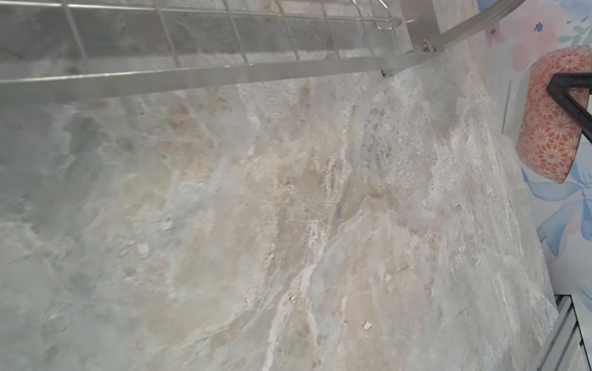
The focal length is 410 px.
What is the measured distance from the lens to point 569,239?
56.5 cm

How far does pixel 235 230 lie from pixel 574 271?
1.882 feet

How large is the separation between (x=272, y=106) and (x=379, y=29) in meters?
0.158

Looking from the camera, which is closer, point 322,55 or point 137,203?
point 137,203

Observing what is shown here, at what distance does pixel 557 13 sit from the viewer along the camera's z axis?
51.2 cm

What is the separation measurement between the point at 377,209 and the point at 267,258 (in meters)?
0.114

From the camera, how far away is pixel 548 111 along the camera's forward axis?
11.41 inches

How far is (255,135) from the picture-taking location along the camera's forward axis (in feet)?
0.933

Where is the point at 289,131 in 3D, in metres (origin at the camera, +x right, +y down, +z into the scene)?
(-0.002, -0.037, 0.302)

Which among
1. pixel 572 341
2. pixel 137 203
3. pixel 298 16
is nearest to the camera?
pixel 137 203

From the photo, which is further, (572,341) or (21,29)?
(572,341)

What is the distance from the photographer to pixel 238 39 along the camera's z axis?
0.287 m

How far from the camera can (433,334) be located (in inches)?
14.35

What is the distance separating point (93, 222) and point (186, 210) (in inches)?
1.76

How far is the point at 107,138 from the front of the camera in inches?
9.13

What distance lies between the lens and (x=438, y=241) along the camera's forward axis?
0.390 meters

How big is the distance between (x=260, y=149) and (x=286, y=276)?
0.082 m

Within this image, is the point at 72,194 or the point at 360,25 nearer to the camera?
the point at 72,194

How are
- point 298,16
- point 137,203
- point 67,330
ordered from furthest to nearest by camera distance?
point 298,16, point 137,203, point 67,330

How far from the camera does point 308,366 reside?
281mm

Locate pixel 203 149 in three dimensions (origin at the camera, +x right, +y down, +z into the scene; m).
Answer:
(-0.053, -0.020, 0.262)

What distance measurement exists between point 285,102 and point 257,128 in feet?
0.106

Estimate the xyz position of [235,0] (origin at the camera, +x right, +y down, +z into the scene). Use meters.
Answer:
(-0.039, -0.119, 0.291)
